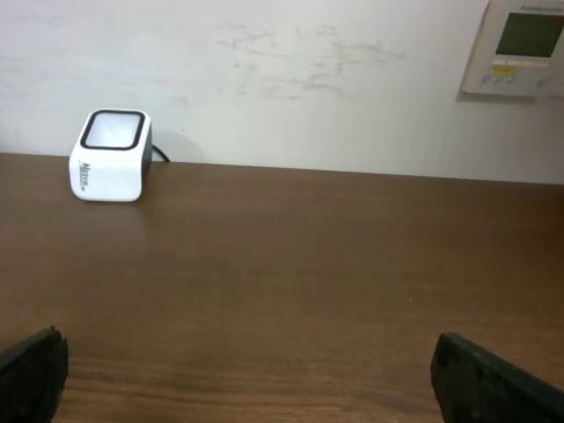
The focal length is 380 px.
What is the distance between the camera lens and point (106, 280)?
35.0 centimetres

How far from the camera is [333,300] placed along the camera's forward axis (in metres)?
0.365

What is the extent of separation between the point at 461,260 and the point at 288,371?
26.3 centimetres

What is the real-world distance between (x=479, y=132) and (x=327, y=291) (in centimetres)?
42.3

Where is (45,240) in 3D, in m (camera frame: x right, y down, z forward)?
(-0.257, 0.031, 0.391)

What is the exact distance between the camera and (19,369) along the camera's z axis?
0.234ft

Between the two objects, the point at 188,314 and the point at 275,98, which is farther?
the point at 275,98

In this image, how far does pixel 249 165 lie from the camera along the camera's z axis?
2.060 ft

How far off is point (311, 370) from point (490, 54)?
51.3 centimetres

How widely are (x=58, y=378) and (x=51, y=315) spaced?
26.4 centimetres

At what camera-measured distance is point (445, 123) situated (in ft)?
2.028

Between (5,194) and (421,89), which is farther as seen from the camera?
(421,89)

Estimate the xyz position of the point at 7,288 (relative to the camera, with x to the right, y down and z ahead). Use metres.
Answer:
(-0.250, 0.070, 0.325)

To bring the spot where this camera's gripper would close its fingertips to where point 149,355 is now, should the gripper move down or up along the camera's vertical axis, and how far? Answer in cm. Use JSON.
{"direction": "down", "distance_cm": 7.6}

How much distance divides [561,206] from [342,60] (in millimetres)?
398

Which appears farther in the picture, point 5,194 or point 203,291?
point 5,194

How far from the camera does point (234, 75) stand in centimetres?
55.5

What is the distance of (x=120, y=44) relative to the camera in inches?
20.46

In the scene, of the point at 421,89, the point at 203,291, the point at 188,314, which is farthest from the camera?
the point at 421,89

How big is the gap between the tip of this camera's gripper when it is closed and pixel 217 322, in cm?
23.9

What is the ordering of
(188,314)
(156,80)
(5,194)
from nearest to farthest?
1. (188,314)
2. (5,194)
3. (156,80)

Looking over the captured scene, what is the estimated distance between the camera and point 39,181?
50.6 cm

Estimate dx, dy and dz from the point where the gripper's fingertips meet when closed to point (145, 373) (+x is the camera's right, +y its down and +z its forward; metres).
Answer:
(-0.092, 0.084, 0.176)

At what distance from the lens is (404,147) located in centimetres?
63.3

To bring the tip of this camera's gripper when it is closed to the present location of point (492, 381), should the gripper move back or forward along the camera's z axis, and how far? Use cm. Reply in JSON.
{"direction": "back", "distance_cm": 1.8}

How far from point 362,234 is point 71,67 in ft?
1.552

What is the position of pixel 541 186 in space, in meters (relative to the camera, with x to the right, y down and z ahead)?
(0.429, -0.042, 0.670)
